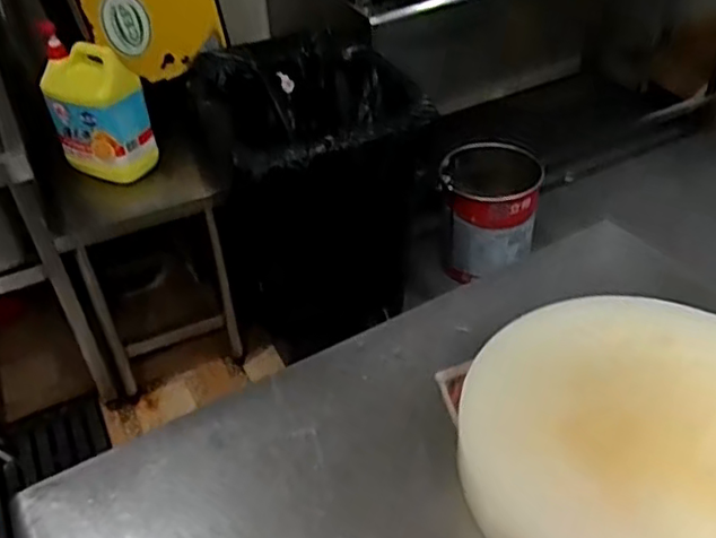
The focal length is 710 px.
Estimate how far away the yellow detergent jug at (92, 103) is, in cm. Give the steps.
Edge pixels: (48, 20), (106, 181)
Real span ≈ 36.3 cm
Span in the image = sqrt((106 - 48)^2 + (181 - 20)^2) = 171 px
Depth = focal length * real span / span in the image = 710 * 36.3 / 171 = 150.7 cm
